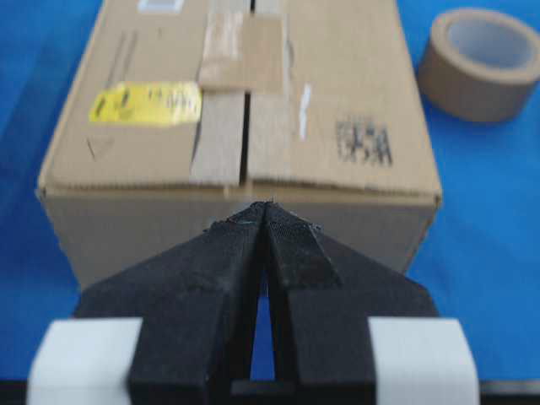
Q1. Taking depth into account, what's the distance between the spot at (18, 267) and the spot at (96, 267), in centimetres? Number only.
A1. 6.7

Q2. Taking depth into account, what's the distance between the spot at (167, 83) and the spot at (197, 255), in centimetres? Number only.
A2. 23.4

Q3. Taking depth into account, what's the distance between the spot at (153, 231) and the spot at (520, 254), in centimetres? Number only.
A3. 25.7

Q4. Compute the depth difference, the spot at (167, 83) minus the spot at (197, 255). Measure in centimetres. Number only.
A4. 21.7

